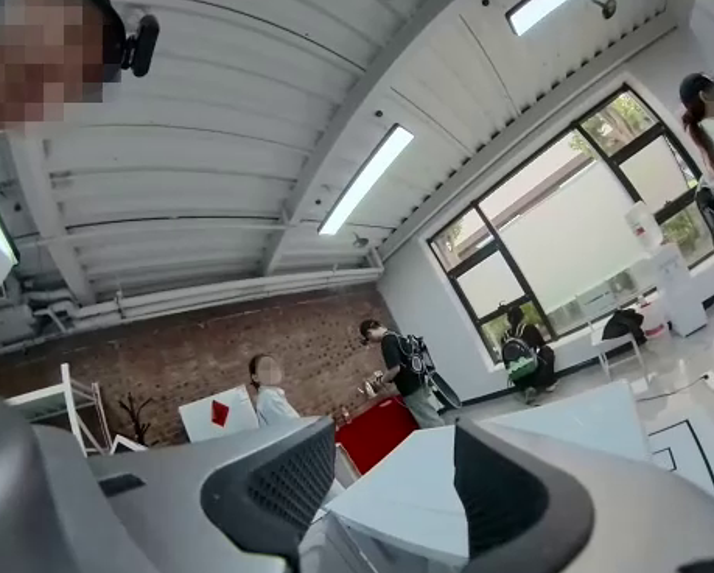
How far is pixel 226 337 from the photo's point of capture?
8.178 feet

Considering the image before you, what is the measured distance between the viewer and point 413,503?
8.56 inches

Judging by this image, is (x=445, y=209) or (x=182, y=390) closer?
(x=182, y=390)

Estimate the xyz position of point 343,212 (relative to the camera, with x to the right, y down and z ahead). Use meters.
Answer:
(-0.133, -0.661, 2.095)

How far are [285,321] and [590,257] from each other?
381.2 cm

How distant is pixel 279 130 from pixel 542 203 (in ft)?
9.51

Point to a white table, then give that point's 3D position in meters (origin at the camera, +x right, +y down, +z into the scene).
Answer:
[419,511], at (0.063, 0.261, 0.197)

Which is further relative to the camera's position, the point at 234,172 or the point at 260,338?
the point at 260,338

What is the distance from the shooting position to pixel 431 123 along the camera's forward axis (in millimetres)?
1919

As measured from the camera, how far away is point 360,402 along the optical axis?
2892 millimetres

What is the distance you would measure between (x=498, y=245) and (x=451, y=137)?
1.49 meters

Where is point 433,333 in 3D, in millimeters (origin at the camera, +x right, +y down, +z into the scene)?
(1143, 715, 3364)

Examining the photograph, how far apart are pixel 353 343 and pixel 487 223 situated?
8.261 ft

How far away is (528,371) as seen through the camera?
1848 millimetres

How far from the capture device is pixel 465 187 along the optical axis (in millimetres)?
2790

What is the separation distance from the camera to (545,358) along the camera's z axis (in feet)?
6.21

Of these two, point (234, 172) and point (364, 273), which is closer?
point (234, 172)

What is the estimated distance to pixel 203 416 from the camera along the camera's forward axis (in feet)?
4.78
